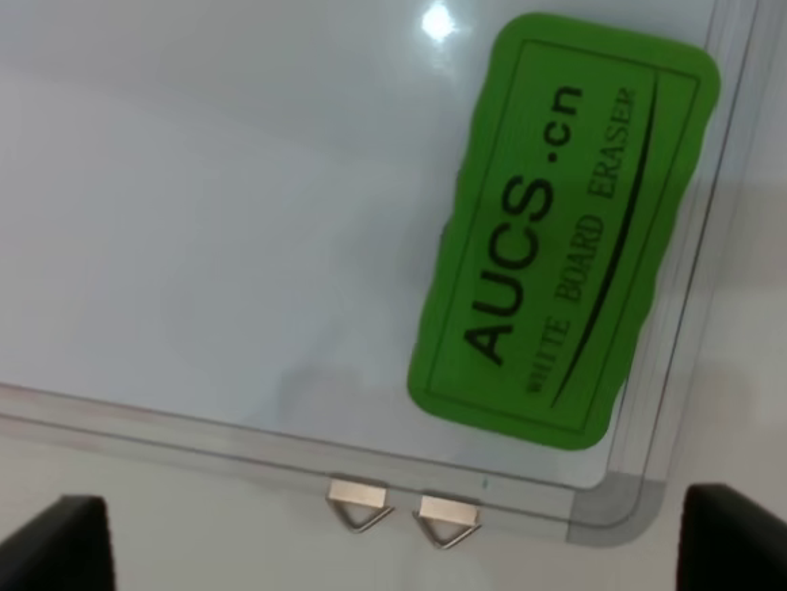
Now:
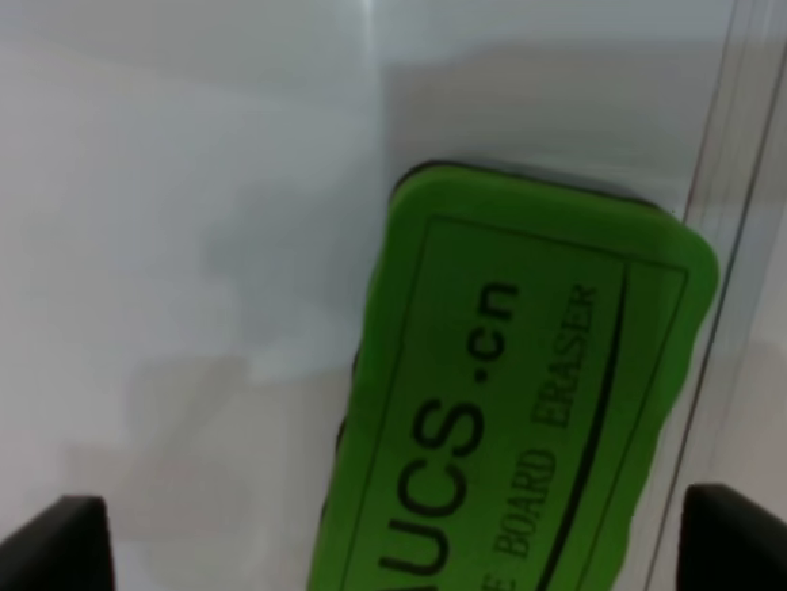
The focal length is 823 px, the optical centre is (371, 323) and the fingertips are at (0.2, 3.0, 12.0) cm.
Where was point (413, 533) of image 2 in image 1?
[498, 282]
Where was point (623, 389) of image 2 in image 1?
[653, 168]
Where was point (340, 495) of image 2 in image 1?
[447, 252]
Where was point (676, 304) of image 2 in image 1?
[691, 103]
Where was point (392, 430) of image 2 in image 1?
[486, 200]
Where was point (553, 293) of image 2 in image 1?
[605, 94]
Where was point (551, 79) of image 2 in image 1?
out of view
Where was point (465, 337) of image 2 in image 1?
[543, 128]
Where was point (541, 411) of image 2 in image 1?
[594, 185]
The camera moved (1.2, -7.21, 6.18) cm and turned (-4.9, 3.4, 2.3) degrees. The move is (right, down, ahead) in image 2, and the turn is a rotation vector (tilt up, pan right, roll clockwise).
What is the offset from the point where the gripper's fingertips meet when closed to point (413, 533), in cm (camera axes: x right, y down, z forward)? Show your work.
Same point in image 1: (498, 282)
Lens distortion: small
Without the rotation = (498, 282) rotated by (4.9, -3.4, -2.3) degrees = (446, 207)
Shift in y = 207 − 533 = -326 px
Pixels from centre = 207 − 323 = -116 px
Depth = (focal length × move down − pixels from centre × move ahead) / shift = (823 × (-7.21) − (-116) × 6.18) / (-326) = (-5933.83 − (-716.88)) / (-326) = -5216.95 / (-326) = 16.0 cm
Right of the camera = (x − centre x) × depth / focal length = (413 − 371) × 16.0 / 823 = 0.8 cm
Down from the camera = (y − centre y) × depth / focal length = (533 − 323) × 16.0 / 823 = 4.1 cm
From the fingertips = (right, down, depth) − fingertips = (0.8, 4.1, 16.0) − (0.2, 3.0, 12.0) = (0.6, 1.1, 4.0) cm
Between the fingers? no
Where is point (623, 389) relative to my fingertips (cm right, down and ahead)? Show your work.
Same point in image 1: (653, 168)
Lens distortion: small
Without the rotation = (653, 168) rotated by (4.9, -3.4, -2.3) degrees = (597, 87)
Shift in y = 87 − 389 = -302 px
Pixels from centre = 87 − 323 = -236 px
Depth = (focal length × move down − pixels from centre × move ahead) / shift = (823 × (-7.21) − (-236) × 6.18) / (-302) = (-5933.83 − (-1458.48)) / (-302) = -4475.35 / (-302) = 14.8 cm
Right of the camera = (x − centre x) × depth / focal length = (623 − 371) × 14.8 / 823 = 4.5 cm
Down from the camera = (y − centre y) × depth / focal length = (389 − 323) × 14.8 / 823 = 1.2 cm
From the fingertips = (right, down, depth) − fingertips = (4.5, 1.2, 14.8) − (0.2, 3.0, 12.0) = (4.3, -1.8, 2.8) cm
Between the fingers? no
